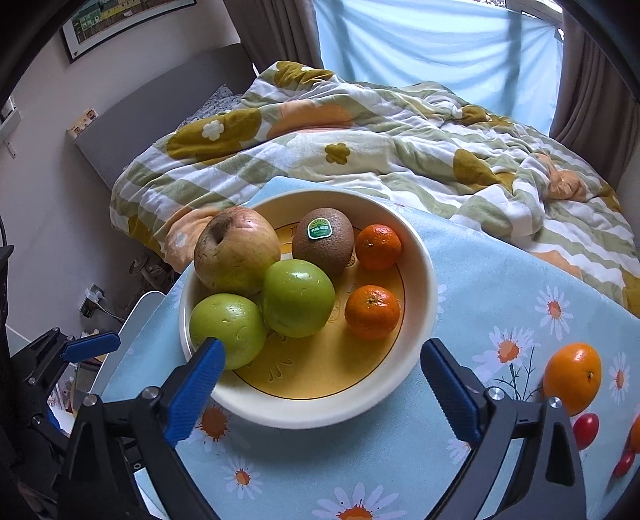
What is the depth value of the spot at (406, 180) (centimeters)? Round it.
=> Depth: 50 centimeters.
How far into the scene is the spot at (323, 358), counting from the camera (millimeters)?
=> The camera is 167 millimeters from the spot at (323, 358).
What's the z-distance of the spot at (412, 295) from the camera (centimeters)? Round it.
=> That's 17 centimeters.
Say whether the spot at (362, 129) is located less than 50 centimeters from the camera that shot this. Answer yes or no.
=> no
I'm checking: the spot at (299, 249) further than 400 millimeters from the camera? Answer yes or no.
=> no
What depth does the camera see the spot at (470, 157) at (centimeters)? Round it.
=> I'd estimate 46 centimeters.
